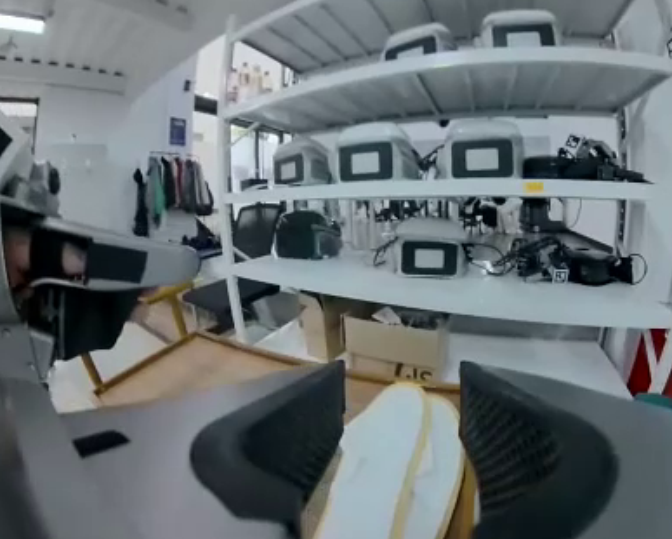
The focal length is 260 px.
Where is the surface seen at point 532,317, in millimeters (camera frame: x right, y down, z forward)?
(605, 170, 680)

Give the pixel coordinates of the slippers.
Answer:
[384, 491]

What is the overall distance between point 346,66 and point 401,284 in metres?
1.355

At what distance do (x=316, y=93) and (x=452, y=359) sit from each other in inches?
52.47

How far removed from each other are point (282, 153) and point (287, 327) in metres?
1.041

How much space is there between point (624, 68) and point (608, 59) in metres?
0.115

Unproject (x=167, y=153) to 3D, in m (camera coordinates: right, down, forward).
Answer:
(-2.602, -1.619, 3.578)

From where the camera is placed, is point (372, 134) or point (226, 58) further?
point (226, 58)

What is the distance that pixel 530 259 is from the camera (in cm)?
90.6

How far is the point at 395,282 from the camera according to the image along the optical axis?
1035 mm

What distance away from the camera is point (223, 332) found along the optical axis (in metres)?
2.177

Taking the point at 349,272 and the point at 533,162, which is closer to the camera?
the point at 533,162

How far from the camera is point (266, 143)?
18.996ft

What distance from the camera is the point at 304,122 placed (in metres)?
1.401

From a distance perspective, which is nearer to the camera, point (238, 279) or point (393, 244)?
point (393, 244)

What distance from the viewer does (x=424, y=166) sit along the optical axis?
0.987 m

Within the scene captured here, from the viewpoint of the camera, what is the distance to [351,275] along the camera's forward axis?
1.153 metres

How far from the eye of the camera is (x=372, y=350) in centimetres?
104.8
